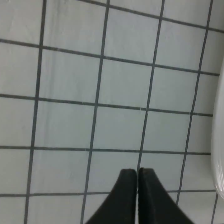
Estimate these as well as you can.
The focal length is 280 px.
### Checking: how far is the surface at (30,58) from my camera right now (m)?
around 0.220 m

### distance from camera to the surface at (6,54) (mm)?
around 215 mm

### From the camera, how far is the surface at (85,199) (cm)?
around 25.0 cm

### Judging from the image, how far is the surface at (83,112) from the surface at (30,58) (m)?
around 0.059 m

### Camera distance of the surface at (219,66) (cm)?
around 26.8 cm

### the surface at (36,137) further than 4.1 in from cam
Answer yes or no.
yes

